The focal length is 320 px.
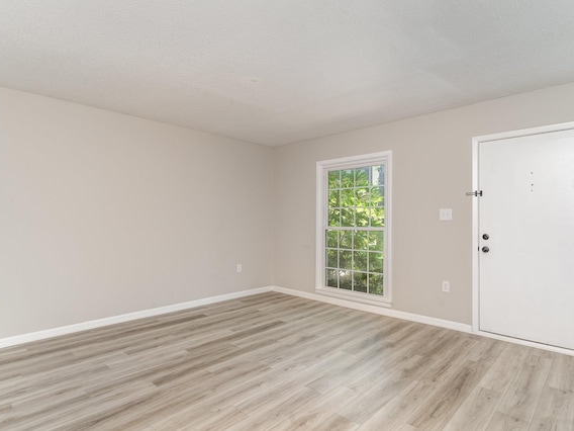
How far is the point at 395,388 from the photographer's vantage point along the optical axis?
232 cm

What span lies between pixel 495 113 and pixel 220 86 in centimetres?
285

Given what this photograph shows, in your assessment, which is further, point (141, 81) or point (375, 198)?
point (375, 198)

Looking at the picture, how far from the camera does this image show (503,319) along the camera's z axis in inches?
128

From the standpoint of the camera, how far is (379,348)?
3040mm

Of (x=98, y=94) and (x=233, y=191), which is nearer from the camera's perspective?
(x=98, y=94)

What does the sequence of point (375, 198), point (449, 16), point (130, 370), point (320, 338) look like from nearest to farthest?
point (449, 16)
point (130, 370)
point (320, 338)
point (375, 198)

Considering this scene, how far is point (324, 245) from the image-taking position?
503 cm

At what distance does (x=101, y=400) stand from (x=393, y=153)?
3855 millimetres

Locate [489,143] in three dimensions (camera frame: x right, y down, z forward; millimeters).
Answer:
(2178, -776, 3369)

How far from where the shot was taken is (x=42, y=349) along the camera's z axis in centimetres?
312

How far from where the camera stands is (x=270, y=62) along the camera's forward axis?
2640 mm

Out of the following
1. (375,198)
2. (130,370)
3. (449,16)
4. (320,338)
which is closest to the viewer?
(449,16)

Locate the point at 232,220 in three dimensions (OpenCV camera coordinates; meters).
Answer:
(-0.85, 0.07, 5.10)

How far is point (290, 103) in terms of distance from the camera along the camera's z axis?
355 cm

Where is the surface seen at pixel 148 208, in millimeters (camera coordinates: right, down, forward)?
(-1777, -84, 4197)

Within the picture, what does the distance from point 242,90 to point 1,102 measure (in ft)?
7.63

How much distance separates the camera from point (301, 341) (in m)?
3.25

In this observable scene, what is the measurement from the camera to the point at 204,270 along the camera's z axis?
15.5 feet

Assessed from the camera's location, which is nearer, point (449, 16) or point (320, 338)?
point (449, 16)

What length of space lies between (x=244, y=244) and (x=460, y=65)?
3800mm

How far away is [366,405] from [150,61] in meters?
3.04

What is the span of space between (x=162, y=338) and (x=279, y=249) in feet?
8.51
